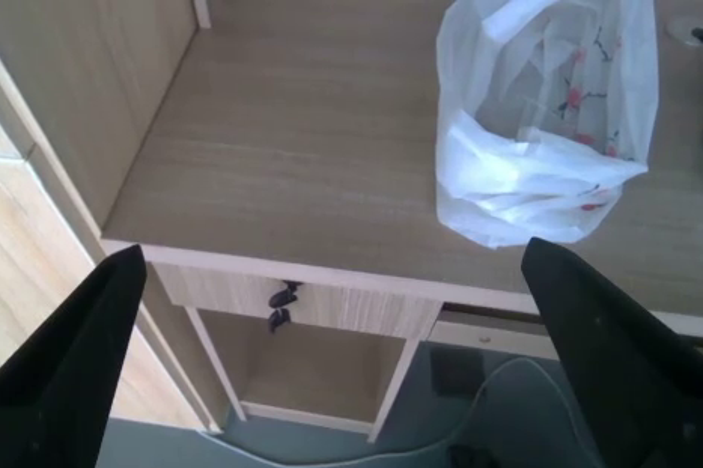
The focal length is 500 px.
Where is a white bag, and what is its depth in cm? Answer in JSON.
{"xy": [545, 60], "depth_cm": 55.1}
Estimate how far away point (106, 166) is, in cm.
45.2
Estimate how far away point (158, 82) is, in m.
0.537
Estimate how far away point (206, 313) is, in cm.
67.7
